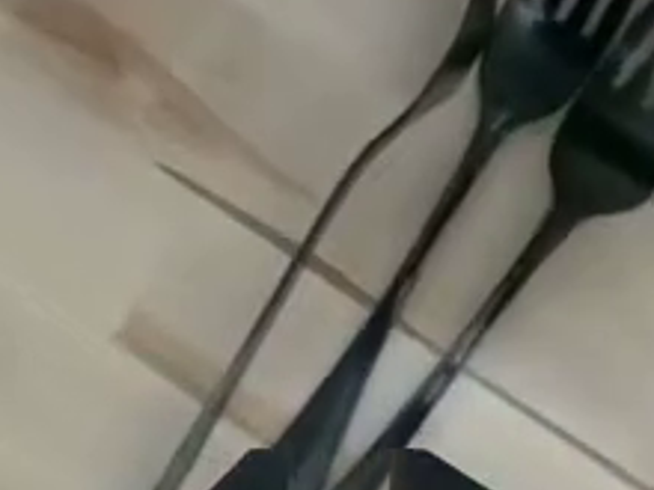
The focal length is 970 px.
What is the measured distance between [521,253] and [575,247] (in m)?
0.01

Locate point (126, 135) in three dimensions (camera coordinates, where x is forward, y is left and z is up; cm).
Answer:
(23.6, 4.9, 2.6)

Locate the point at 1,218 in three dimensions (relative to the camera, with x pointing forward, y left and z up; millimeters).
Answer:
(244, 83, 7)

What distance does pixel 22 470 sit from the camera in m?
0.25

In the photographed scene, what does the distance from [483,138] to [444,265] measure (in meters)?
0.03

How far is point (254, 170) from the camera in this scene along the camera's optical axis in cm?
23.1

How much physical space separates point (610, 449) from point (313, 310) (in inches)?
2.95

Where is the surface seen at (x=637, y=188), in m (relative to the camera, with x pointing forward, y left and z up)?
(0.204, -0.063, 0.011)

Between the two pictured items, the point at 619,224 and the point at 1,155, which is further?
the point at 1,155

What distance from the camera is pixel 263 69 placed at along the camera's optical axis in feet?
0.75

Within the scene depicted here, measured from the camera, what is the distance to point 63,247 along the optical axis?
9.50 inches

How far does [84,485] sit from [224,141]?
0.10m

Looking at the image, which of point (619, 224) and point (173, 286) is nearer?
point (619, 224)

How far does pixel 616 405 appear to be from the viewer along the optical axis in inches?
8.66

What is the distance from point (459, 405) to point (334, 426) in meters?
0.03

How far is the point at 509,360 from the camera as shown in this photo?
0.22m

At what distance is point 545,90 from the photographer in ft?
0.70

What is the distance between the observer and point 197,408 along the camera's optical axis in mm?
238

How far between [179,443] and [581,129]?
12.0cm

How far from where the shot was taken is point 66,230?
0.24 meters
